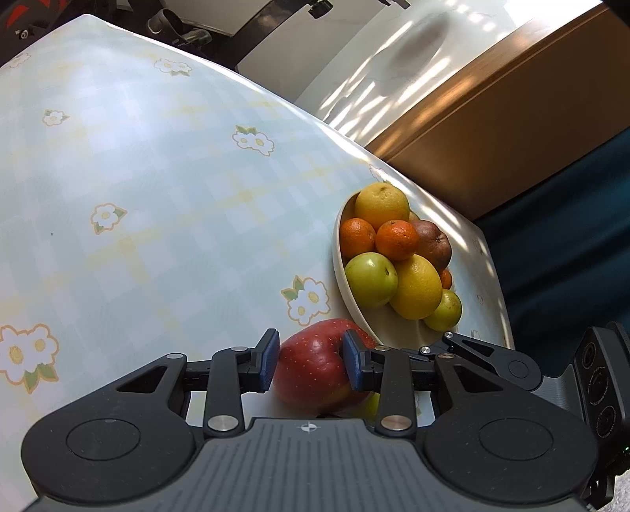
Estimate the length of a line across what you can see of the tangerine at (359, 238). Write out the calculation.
Actual span ≈ 3.1 cm
Edge pixels: (340, 238), (375, 238)
Apparent span = 375 − 340 = 35 px
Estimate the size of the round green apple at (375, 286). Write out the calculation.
Actual span ≈ 4.5 cm
Edge pixels: (363, 253), (382, 305)
Apparent span = √((382 − 363)² + (305 − 253)²) = 55 px
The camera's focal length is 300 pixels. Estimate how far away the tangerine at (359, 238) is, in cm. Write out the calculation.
Distance = focal length × actual span / apparent span = 300 × 3.1 / 35 = 26.6 cm
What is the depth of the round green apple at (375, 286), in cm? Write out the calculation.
Distance = focal length × actual span / apparent span = 300 × 4.5 / 55 = 24.5 cm
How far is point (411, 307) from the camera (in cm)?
25.3
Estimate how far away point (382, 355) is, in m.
0.106
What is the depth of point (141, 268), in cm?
16.3
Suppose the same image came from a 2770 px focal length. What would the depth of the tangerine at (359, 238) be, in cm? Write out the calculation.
Distance = focal length × actual span / apparent span = 2770 × 3.1 / 35 = 245.3 cm
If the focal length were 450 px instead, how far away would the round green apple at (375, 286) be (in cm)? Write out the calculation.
Distance = focal length × actual span / apparent span = 450 × 4.5 / 55 = 36.8 cm
